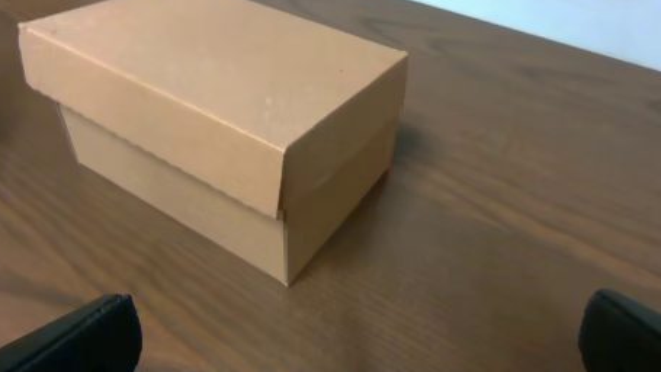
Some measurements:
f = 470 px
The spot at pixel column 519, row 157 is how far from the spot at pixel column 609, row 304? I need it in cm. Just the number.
32.3
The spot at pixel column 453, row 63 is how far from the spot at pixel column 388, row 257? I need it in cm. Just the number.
28.5
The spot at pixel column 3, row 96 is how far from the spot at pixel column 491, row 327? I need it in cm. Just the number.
42.9
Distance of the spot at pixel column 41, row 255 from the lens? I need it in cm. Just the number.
29.5
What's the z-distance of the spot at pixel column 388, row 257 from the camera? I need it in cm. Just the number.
30.5
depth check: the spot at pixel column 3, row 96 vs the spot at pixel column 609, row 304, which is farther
spot at pixel column 3, row 96
